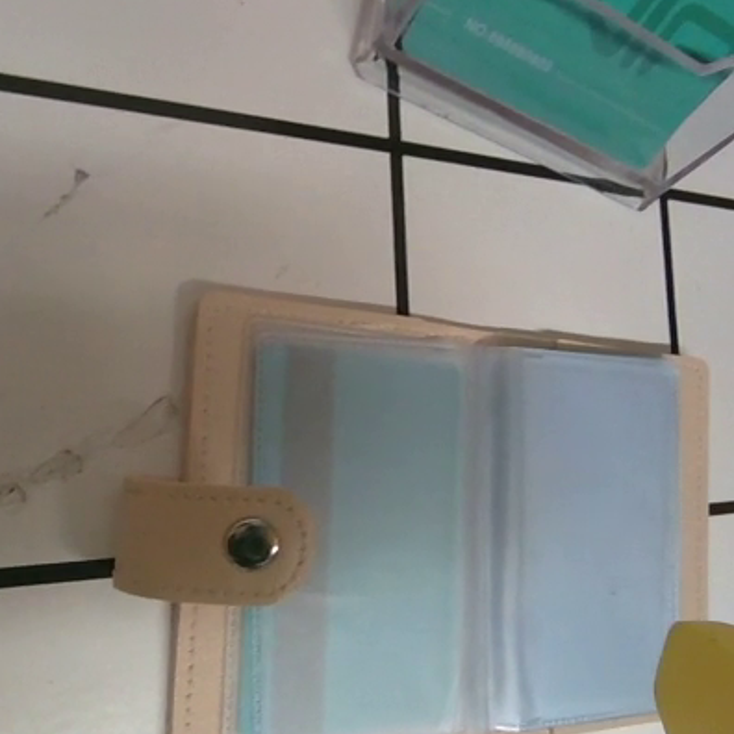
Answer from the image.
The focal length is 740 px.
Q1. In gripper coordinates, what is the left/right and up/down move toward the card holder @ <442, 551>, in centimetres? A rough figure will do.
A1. Right: 3 centimetres / down: 4 centimetres

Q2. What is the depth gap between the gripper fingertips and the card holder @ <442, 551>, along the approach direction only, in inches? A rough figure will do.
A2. 3 inches

